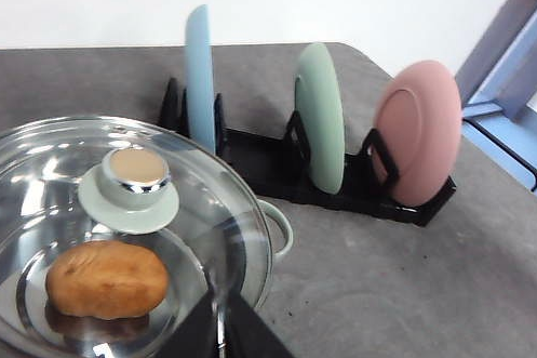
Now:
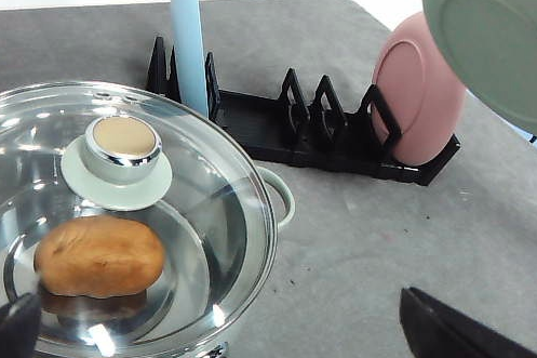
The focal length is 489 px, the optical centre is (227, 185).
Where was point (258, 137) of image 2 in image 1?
[262, 174]
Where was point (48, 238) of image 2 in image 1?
[59, 260]
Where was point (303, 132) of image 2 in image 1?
[305, 171]
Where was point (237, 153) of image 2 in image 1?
[240, 186]
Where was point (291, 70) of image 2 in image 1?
[295, 112]
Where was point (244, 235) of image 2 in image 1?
[244, 264]
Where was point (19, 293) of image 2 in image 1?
[30, 311]
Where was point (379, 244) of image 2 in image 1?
[377, 281]
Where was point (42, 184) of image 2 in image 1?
[57, 210]
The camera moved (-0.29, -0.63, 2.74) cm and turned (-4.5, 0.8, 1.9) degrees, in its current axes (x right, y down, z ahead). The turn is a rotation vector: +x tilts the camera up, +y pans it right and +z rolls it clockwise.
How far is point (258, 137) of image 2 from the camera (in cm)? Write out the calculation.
In image 1: (262, 174)
Lens distortion: small
Corrected for the turn = (262, 174) rotated by (4.5, -0.8, -1.9) degrees = (254, 134)
Parallax in x = 254 - 258 = -4 px, too small to triangulate
Depth: about 66.2 cm
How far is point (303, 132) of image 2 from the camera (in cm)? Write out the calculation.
In image 1: (305, 171)
Lens distortion: small
Corrected for the turn = (305, 171) rotated by (4.5, -0.8, -1.9) degrees = (297, 130)
Parallax in x = 297 - 303 = -6 px, too small to triangulate
Depth: about 62.8 cm
